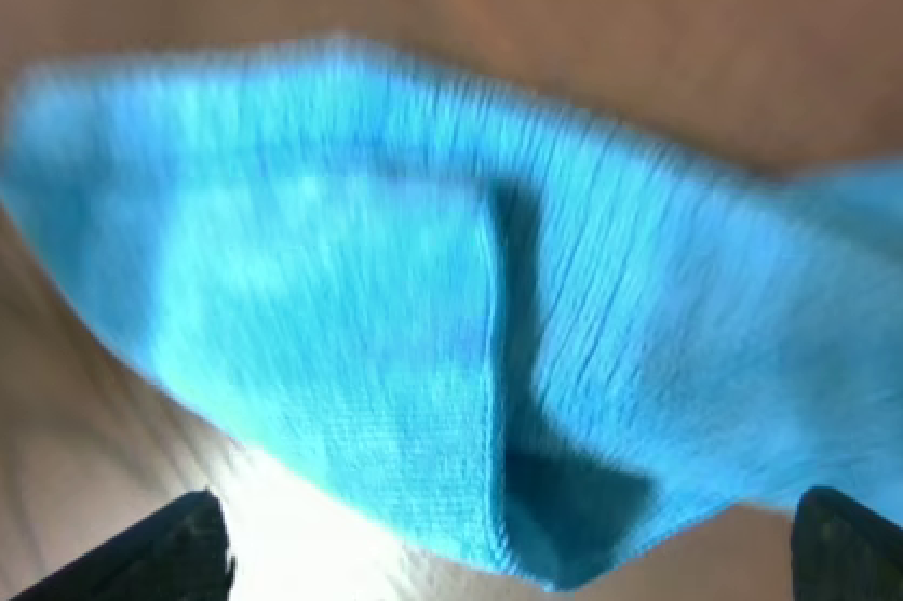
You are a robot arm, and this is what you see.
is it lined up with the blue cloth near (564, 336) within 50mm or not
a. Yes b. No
a. Yes
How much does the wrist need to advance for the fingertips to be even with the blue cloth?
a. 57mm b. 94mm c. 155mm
b. 94mm
